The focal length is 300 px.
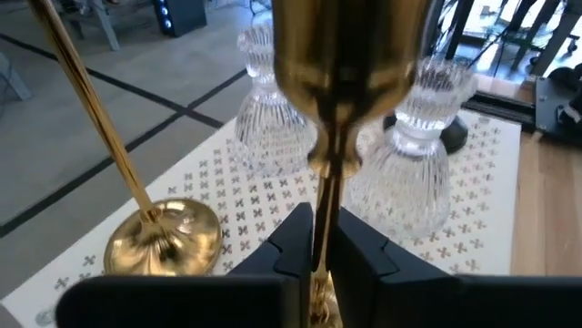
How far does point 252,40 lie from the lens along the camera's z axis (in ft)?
0.601

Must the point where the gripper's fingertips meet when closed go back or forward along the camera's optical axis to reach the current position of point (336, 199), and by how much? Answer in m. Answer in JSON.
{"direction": "back", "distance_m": 0.028}

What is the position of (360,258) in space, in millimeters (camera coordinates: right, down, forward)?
(15, 21, 67)

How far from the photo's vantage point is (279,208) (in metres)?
0.202

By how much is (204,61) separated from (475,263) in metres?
2.912

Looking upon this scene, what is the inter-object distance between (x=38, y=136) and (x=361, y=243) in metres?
2.487

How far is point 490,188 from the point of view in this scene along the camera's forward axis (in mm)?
211

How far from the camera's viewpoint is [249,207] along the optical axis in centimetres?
20.2

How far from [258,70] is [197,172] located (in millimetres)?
91

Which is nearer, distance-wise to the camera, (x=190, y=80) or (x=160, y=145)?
(x=160, y=145)

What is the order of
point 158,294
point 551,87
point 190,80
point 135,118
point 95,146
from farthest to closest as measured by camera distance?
point 190,80, point 135,118, point 95,146, point 551,87, point 158,294

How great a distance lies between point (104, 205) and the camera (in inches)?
57.99

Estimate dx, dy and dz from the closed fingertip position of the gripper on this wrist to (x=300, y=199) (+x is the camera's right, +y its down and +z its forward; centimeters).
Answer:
(-0.5, 0.3, 9.7)

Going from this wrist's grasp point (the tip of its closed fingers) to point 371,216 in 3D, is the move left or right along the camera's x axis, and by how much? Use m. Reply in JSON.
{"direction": "right", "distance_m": 0.042}

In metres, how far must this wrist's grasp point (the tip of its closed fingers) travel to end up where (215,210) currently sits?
0.111

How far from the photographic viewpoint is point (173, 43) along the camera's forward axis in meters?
3.063

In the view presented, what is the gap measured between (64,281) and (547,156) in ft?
2.055

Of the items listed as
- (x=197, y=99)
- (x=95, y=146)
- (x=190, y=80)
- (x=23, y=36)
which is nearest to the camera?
(x=95, y=146)

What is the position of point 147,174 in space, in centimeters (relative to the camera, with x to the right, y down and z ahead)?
(-82.7, 4.4, 167.3)

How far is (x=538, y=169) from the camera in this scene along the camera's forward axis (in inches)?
17.64

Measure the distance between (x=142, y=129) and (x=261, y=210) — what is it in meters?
2.072

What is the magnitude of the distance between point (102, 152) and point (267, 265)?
2065mm

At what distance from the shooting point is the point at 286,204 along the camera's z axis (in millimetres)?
204

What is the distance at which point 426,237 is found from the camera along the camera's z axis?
0.183 metres

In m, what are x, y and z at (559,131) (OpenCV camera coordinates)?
(0.439, -0.058, 0.479)

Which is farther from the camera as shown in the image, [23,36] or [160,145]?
[23,36]

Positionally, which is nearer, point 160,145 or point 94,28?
point 160,145
